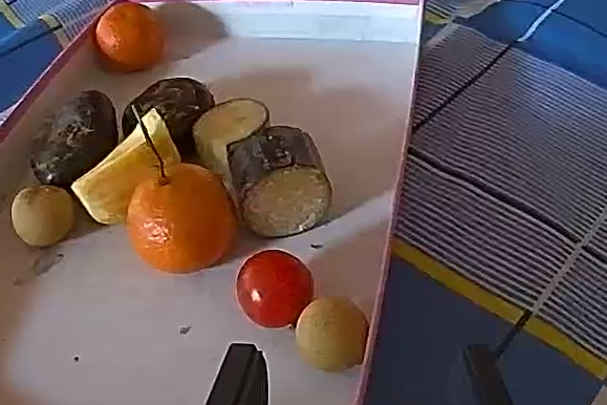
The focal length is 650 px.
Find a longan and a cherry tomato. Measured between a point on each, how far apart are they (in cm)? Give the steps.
Longan: pixel (332, 333), depth ≈ 19.7 cm
Cherry tomato: pixel (274, 288), depth ≈ 21.1 cm
Gap in the image plane ≈ 2.3 cm
Depth gap = 21.1 - 19.7 = 1.4 cm
Distance = sqrt(gap in the image plane^2 + depth gap^2) = sqrt(2.3^2 + 1.4^2) = 2.7 cm
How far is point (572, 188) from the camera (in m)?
0.271
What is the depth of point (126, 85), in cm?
33.7
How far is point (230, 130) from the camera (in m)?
0.263
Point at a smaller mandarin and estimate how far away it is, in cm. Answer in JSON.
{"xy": [130, 34], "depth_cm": 33.0}
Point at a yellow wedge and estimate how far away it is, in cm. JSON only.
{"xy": [118, 170], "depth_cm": 23.8}
